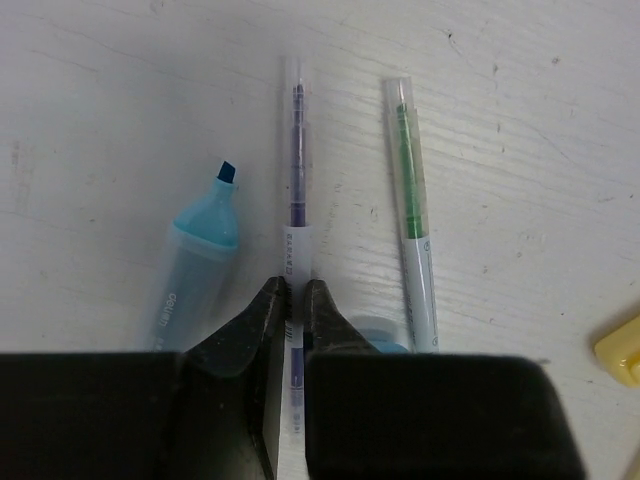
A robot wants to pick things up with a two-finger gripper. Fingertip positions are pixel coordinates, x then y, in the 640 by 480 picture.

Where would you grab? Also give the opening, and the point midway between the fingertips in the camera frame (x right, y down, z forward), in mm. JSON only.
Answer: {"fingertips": [[116, 231], [267, 297]], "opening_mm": 59, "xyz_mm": [-43, 8, 144]}

